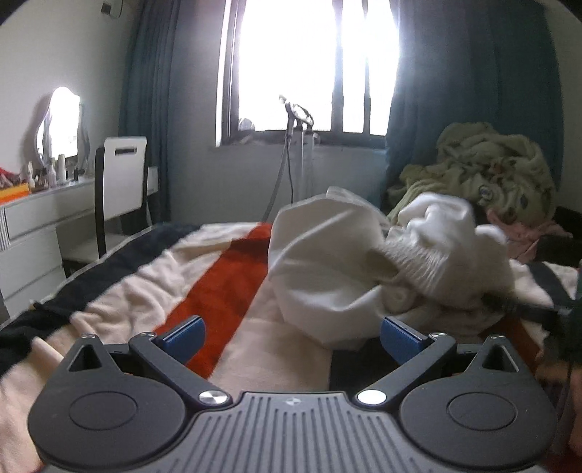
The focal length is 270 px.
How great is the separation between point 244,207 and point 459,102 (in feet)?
5.02

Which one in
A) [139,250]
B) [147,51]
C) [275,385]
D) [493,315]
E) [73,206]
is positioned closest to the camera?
[275,385]

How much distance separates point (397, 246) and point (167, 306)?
0.29 metres

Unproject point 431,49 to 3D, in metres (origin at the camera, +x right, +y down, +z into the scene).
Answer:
(0.831, -1.235, 1.123)

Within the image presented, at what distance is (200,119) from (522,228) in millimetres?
1967

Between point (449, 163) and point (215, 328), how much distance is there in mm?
1451

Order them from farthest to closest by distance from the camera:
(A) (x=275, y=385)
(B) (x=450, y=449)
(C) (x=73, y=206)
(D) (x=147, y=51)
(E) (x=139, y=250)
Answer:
(D) (x=147, y=51) > (C) (x=73, y=206) > (E) (x=139, y=250) > (A) (x=275, y=385) > (B) (x=450, y=449)

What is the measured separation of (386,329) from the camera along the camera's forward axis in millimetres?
128

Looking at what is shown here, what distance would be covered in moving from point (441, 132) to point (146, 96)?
6.330ft

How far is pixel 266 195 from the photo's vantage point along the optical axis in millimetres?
1641

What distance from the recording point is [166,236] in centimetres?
48.3

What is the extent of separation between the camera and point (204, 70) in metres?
1.45

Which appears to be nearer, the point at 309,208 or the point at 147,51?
the point at 309,208

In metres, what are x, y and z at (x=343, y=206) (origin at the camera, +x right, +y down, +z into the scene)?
(0.069, -0.065, 0.367)

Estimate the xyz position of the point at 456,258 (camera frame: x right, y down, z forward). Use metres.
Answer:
(0.174, 0.005, 0.252)

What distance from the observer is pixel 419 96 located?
48.83 inches

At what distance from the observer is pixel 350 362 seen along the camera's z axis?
0.846 ft

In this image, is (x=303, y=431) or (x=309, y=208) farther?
(x=309, y=208)

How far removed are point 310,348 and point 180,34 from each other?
83.89 inches

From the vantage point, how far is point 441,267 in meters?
0.25

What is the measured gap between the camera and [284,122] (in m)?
1.63

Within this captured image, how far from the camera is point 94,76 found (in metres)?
1.11

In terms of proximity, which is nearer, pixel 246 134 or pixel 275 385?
pixel 275 385
